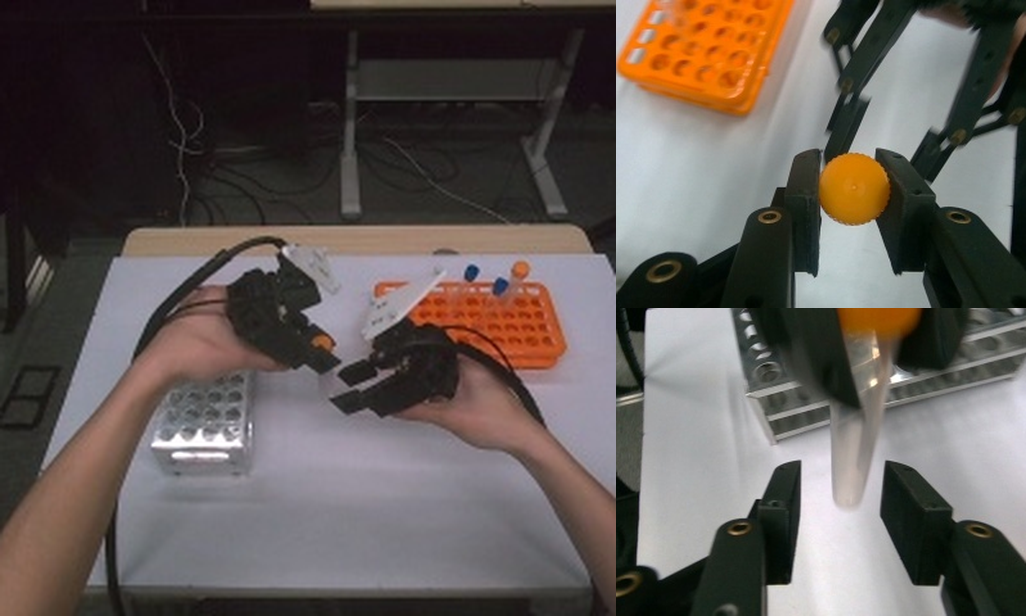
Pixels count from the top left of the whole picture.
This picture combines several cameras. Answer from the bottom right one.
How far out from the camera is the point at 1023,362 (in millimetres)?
252

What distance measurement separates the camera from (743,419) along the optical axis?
27.5 centimetres

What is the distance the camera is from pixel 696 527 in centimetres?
22.9

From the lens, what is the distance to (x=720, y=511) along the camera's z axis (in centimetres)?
23.4

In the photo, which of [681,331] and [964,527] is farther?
[681,331]

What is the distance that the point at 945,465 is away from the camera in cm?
23.8

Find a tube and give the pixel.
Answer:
(857,443)

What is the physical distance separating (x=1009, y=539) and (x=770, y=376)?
213mm

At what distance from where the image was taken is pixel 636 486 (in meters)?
1.014

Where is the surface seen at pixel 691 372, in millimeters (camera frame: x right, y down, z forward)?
(-147, -101, 310)

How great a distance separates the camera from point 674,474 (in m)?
0.253

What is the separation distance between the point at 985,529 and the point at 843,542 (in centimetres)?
15.6

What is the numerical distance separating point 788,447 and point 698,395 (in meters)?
0.121

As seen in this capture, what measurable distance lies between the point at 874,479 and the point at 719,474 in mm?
138

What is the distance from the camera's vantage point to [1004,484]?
22.7 cm

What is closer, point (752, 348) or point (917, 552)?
point (917, 552)

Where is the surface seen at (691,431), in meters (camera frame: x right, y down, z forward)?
(-0.130, -0.030, 0.273)
